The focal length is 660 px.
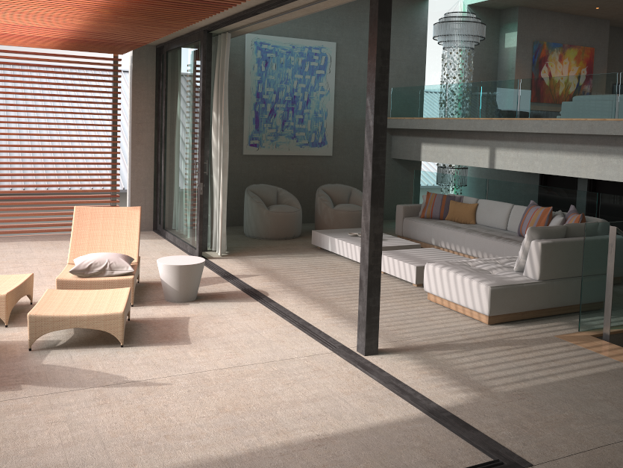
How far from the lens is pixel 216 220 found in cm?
902

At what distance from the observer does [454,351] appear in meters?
5.35

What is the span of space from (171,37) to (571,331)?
21.6 ft

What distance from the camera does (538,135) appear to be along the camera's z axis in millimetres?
9175

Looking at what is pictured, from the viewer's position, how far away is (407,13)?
481 inches

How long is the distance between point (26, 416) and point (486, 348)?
11.1ft

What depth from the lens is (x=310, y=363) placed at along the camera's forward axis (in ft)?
16.6

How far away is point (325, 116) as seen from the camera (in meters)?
11.8

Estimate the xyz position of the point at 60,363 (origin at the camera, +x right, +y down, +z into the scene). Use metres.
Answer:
(-1.81, 0.93, 4.91)

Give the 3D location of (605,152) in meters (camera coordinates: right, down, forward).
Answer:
(3.71, -1.02, 8.19)

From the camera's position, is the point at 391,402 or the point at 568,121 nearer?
the point at 391,402

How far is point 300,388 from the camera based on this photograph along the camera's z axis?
4.58 m

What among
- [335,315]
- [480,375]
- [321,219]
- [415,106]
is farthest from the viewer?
[415,106]

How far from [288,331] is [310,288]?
4.78 feet

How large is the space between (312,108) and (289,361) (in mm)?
7295

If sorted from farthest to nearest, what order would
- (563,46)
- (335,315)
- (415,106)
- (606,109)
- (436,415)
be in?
(563,46), (415,106), (606,109), (335,315), (436,415)

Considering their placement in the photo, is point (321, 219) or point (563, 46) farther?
point (563, 46)

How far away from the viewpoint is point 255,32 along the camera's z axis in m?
11.0

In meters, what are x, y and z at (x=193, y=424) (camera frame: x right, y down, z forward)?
(-0.69, 1.11, 4.02)

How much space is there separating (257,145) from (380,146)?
21.5ft

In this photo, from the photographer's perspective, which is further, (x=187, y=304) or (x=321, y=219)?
(x=321, y=219)

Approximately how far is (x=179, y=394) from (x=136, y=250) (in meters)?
2.92

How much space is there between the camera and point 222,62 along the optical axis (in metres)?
8.54
